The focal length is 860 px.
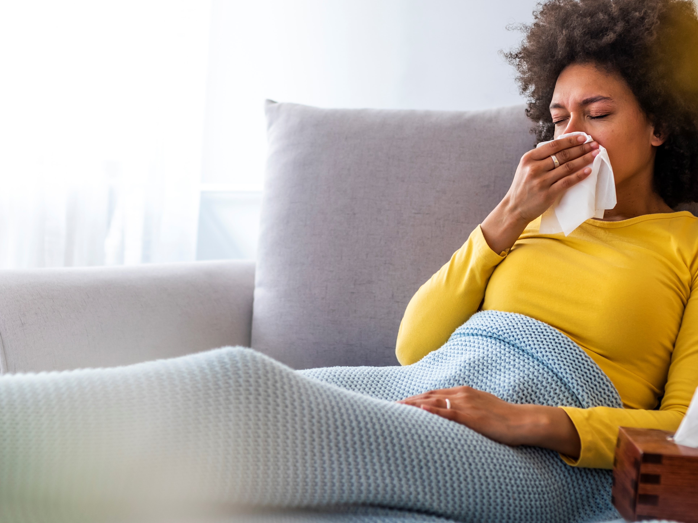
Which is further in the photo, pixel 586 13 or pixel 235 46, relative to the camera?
pixel 235 46

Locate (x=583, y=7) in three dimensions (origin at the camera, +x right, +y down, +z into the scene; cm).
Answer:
(38, -41, 136)

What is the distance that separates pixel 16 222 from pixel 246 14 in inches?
35.9

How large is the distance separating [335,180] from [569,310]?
1.86 feet

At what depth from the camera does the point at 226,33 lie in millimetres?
2680

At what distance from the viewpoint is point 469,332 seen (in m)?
1.27

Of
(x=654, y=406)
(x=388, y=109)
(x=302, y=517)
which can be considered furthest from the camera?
(x=388, y=109)

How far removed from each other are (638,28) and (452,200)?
1.49 feet

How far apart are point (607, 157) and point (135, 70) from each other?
171 centimetres

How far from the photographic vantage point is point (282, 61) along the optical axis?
256cm

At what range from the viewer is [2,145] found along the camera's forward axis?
233 centimetres

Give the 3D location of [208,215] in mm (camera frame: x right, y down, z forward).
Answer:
(-452, -147, 2807)

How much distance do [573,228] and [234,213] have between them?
1.64 m

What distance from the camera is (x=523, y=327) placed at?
3.96 ft

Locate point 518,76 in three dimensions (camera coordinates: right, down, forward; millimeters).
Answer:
(337, -366, 1691)

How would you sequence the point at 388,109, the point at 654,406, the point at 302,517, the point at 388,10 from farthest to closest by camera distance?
the point at 388,10 → the point at 388,109 → the point at 654,406 → the point at 302,517

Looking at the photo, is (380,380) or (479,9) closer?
(380,380)

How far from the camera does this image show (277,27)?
257 centimetres

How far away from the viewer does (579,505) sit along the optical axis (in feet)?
3.37

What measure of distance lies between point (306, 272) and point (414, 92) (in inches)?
31.8

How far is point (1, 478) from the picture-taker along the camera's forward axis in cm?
74

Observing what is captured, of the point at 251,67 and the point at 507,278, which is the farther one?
the point at 251,67

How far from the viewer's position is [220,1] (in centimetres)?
269
